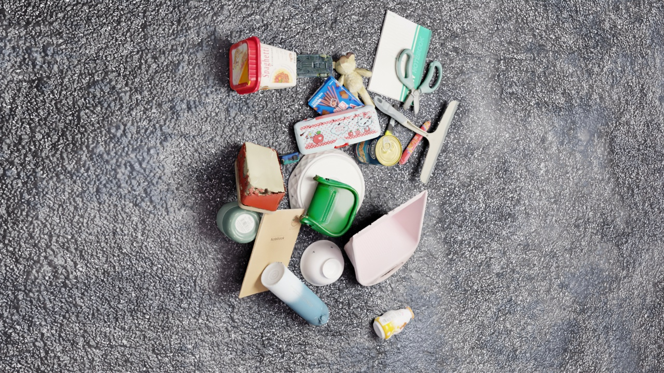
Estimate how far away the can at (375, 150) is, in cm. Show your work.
Edges: (355, 156), (401, 147)
Physical span parallel to the image plane: about 11.8 cm
Span in pixels = sqrt((401 - 355)^2 + (156 - 147)^2) = 47 px
Focal length: about 480 px
Depth = focal length * physical span / span in pixels = 480 * 11.8 / 47 = 120.5 cm
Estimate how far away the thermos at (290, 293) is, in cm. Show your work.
Edges: (265, 267), (325, 323)
Physical span parallel to the image plane: about 19.4 cm
Span in pixels = sqrt((325 - 265)^2 + (323 - 267)^2) = 82 px
Depth = focal length * physical span / span in pixels = 480 * 19.4 / 82 = 113.6 cm
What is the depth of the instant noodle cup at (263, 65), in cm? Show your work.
Edges: (229, 65), (296, 65)
Physical span parallel to the image plane: about 14.9 cm
Span in pixels = 296 - 229 = 67 px
Depth = focal length * physical span / span in pixels = 480 * 14.9 / 67 = 106.7 cm
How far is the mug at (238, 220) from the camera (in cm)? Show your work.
Edges: (217, 212), (257, 232)
Physical span parallel to the image plane: about 9.9 cm
Span in pixels = sqrt((257 - 217)^2 + (232 - 212)^2) = 45 px
Depth = focal length * physical span / span in pixels = 480 * 9.9 / 45 = 105.6 cm
